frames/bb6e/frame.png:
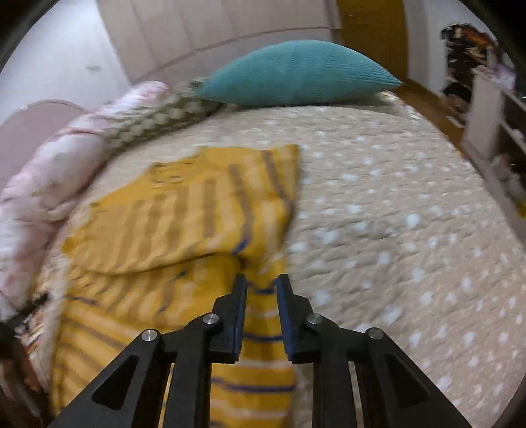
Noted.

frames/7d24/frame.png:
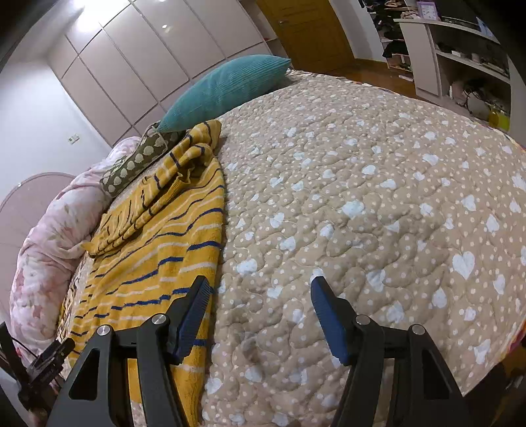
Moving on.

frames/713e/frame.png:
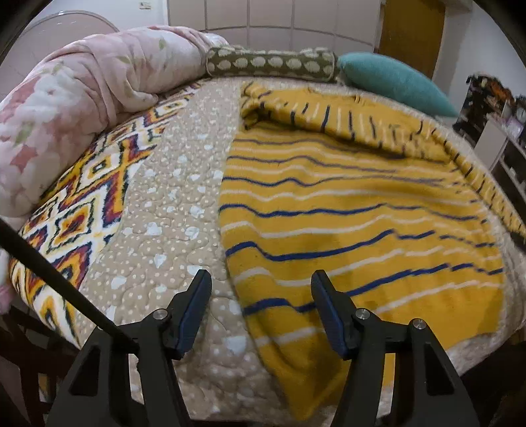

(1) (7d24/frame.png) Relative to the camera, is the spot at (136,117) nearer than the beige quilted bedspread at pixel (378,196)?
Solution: no
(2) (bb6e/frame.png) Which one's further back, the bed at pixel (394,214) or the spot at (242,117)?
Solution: the spot at (242,117)
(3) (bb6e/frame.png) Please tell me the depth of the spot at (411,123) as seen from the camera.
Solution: 25.2 cm
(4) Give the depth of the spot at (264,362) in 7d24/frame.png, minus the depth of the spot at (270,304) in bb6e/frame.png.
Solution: -4.5 cm
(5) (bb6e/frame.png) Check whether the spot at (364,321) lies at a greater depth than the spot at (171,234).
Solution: no
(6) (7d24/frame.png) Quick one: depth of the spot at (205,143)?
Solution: 32.1 cm
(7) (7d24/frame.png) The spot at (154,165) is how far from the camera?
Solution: 59.6 cm
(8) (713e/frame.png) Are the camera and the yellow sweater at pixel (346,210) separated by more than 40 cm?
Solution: no
